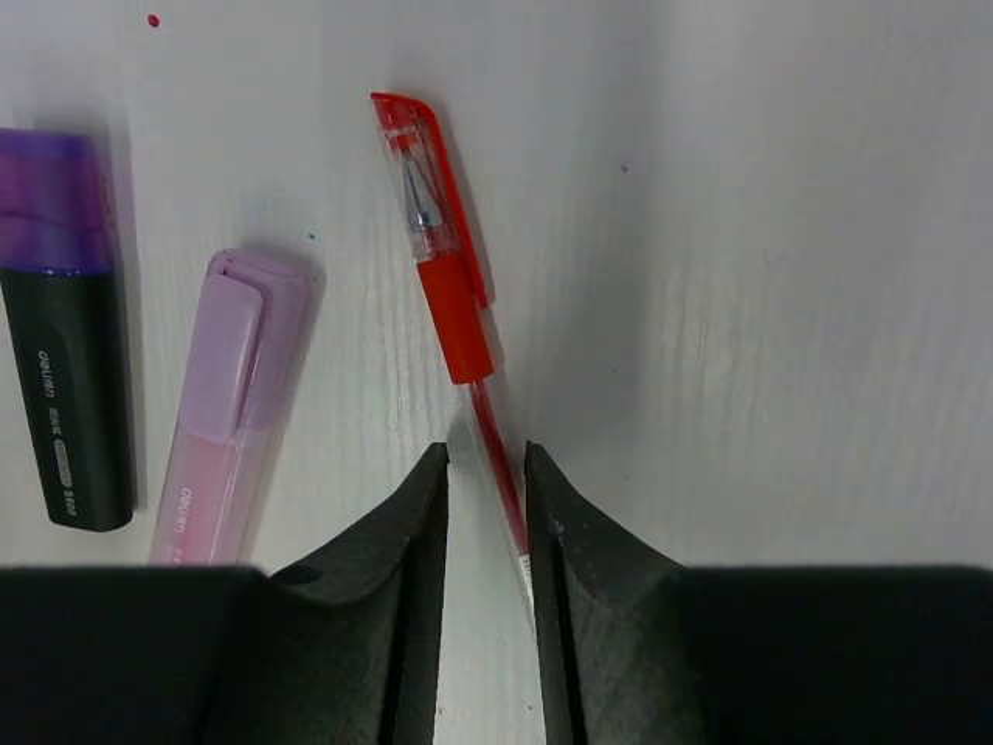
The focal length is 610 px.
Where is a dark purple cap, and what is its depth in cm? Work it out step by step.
Location: (53, 218)
Endpoints: (55, 134), (55, 272)
Apparent size = 272 - 134 = 138 px
Actual size: about 3.1 cm
Distance from the camera = focal length * actual size / apparent size = 610 * 3.1 / 138 = 13.7 cm
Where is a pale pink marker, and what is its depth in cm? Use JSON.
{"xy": [250, 309], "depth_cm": 13.8}
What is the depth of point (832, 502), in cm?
14.3
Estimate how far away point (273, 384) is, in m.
0.149
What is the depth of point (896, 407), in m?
0.135
